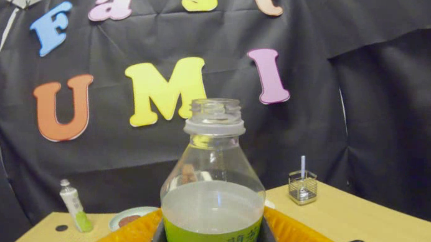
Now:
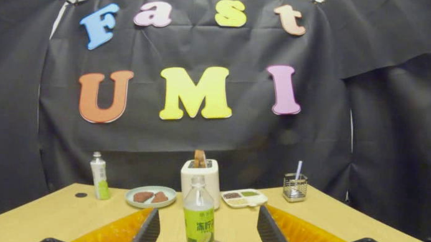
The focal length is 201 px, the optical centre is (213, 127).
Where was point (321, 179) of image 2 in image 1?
[320, 169]
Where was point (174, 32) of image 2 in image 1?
[136, 23]
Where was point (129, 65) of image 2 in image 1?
[87, 68]
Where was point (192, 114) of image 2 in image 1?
[167, 115]
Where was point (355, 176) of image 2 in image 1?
[355, 160]
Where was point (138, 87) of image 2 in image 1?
[101, 92]
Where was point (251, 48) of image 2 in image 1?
[227, 33]
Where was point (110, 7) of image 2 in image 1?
[62, 6]
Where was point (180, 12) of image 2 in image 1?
[142, 1]
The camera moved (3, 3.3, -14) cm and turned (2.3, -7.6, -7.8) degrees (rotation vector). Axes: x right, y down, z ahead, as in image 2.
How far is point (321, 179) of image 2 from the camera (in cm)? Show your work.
Match in image 1: (320, 169)
Lens distortion: too large to triangulate
Depth by eye ≈ 92.4 cm
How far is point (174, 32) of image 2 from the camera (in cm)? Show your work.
Match in image 1: (136, 23)
Lens distortion: too large to triangulate
Depth by eye ≈ 91.1 cm
